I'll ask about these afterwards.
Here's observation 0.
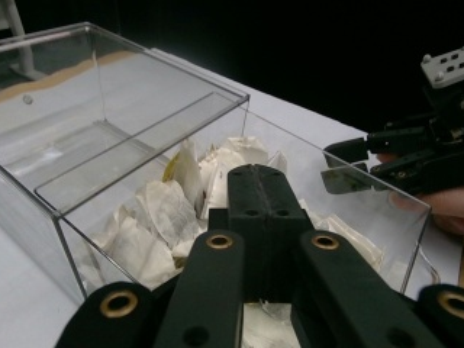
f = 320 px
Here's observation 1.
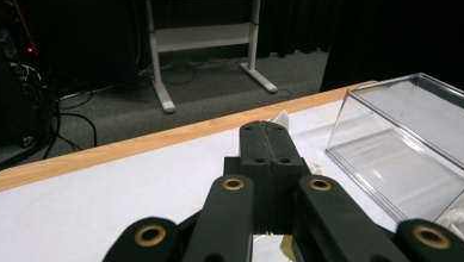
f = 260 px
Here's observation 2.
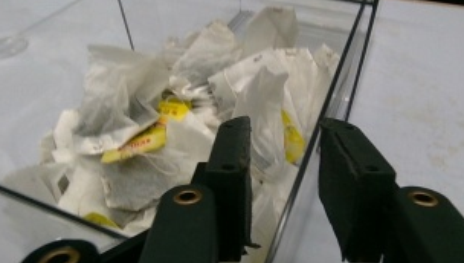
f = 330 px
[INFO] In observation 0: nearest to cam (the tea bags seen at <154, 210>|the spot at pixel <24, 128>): The tea bags seen at <154, 210>.
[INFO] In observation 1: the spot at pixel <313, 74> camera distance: 211 cm.
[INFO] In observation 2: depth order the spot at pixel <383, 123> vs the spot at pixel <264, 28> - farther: The spot at pixel <383, 123>.
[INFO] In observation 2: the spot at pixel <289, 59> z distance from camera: 17 cm.
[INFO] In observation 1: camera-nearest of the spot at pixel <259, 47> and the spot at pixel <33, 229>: The spot at pixel <33, 229>.
